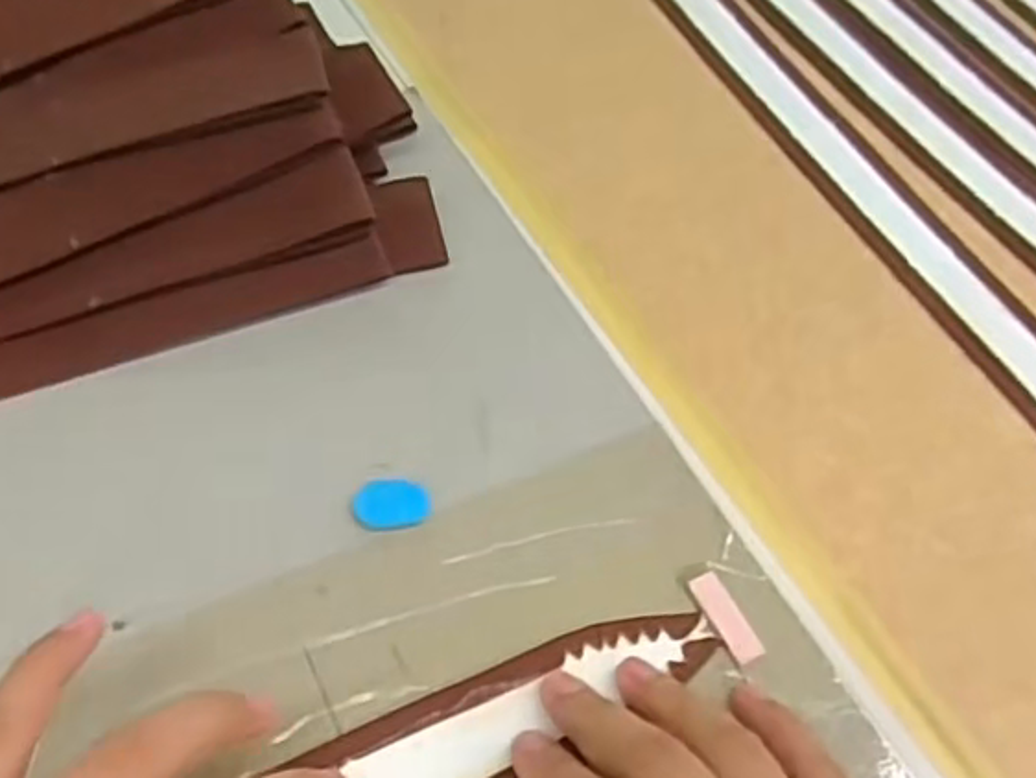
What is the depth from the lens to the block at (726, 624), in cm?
32.5
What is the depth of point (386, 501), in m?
0.34
